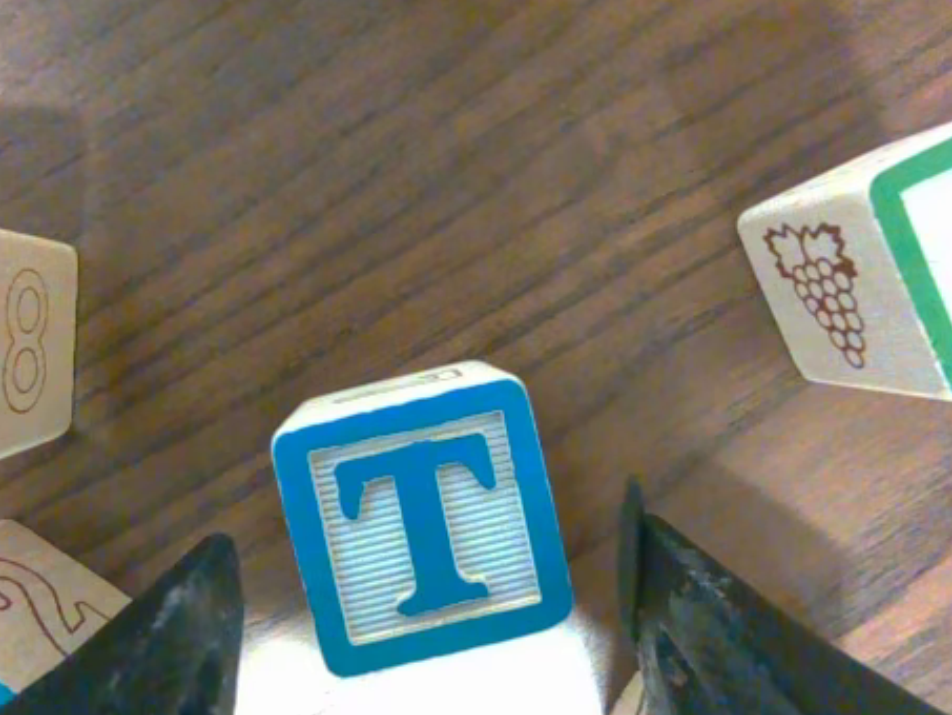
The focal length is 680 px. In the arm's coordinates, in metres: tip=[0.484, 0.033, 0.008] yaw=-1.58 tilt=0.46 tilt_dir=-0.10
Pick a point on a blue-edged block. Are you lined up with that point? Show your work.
Blue-edged block: pixel (412, 480)
Going straight down, the gripper lands at: (416, 589)
Error right in the image ≈ -0.001 m
Error up in the image ≈ 0.018 m
Image right, in the arm's axes = (cos(yaw), sin(yaw)) = (cos(-1.58), sin(-1.58)) = (-0.009, -1.000)
Image up, in the arm's axes = (-sin(yaw), cos(yaw)) = (1.000, -0.009)
Move = error right × image right + error up × image up = -0.001 × (-0.009, -1.000) + 0.018 × (1.000, -0.009) = (0.018, 0.001) m
Goal = tip + move = (0.484, 0.033) + (0.018, 0.001) = (0.502, 0.034) m
Length of the move = √(0.018² + 0.001²) = 0.018 m
Lined up (within 0.02 m)? 0.018 < 0.02, so yes
